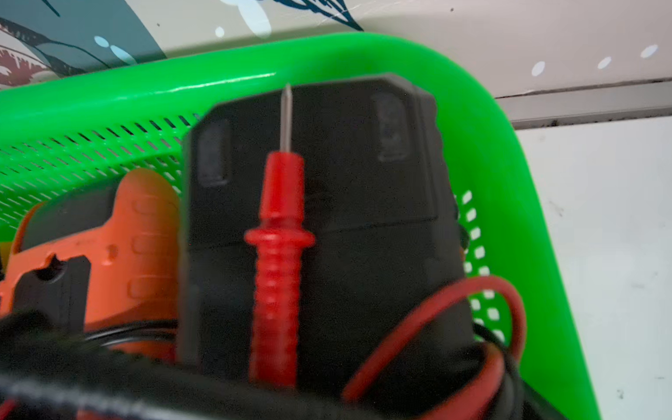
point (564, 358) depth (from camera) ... 8.4 cm
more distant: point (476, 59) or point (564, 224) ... point (476, 59)
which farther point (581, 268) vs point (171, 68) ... point (581, 268)
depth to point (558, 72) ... 23.1 cm
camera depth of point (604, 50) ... 21.7 cm
